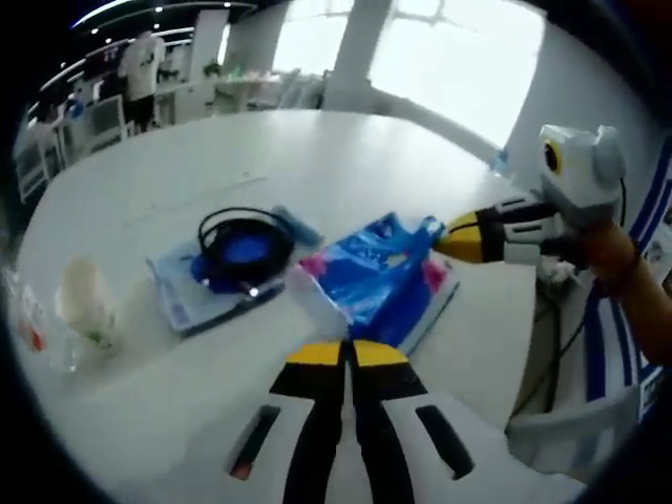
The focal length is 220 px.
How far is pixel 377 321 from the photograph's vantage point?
132 millimetres

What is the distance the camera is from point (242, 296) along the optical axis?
0.21 metres

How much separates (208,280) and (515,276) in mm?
556

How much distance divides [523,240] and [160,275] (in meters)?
0.34

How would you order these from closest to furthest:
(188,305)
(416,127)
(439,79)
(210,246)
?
1. (188,305)
2. (210,246)
3. (416,127)
4. (439,79)

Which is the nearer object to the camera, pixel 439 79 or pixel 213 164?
pixel 213 164

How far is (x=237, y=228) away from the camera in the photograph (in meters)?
0.27

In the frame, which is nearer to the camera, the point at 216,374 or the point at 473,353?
the point at 216,374

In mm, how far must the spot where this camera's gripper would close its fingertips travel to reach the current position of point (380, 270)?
54

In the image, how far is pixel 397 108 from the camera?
2073mm

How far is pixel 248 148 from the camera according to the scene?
497 millimetres

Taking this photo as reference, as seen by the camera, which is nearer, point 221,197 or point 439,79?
point 221,197

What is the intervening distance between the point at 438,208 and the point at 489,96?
1987 mm

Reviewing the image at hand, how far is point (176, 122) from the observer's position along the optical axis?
180.2 cm

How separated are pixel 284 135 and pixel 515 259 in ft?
2.21

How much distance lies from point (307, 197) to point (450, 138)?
2.10 meters

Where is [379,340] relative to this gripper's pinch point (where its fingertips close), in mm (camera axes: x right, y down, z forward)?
(26, 11, 12)

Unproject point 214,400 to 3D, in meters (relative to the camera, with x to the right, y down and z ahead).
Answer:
(-0.115, 0.136, 0.137)

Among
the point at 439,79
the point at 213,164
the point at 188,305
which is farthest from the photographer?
the point at 439,79

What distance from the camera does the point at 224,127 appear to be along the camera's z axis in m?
0.60

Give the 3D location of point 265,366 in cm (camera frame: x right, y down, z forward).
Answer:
(-7.4, 11.1, 17.7)

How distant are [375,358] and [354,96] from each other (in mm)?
1581

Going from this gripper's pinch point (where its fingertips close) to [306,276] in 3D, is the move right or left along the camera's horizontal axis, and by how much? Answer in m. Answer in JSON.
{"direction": "left", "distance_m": 0.021}

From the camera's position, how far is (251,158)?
18.12 inches

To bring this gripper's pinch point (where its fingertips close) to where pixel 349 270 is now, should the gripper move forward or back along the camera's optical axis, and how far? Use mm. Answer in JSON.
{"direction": "forward", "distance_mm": 23}

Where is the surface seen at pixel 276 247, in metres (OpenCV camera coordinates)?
(-0.082, 0.000, 0.262)

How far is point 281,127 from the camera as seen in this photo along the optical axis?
679mm
